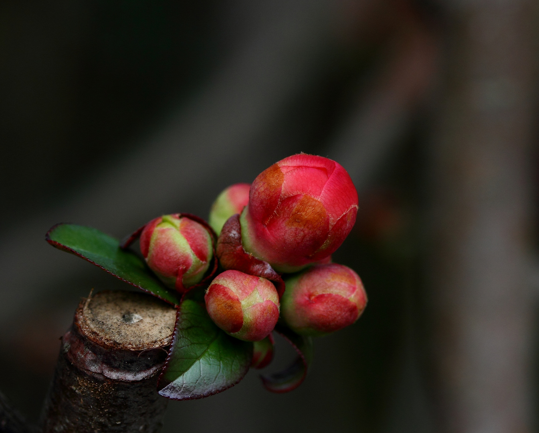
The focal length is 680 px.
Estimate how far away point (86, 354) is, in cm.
7.2
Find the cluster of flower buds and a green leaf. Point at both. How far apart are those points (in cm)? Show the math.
Cluster of flower buds: pixel (268, 252), depth ≈ 7.4 cm
Green leaf: pixel (109, 257), depth ≈ 7.8 cm
Difference in the image plane ≈ 1.8 cm
Depth difference = 7.8 - 7.4 = 0.4 cm
Total distance = √(difference in the image plane² + depth difference²) = √(1.8² + 0.4²) = 1.8 cm
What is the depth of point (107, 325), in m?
0.074
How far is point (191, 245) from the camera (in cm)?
7.5
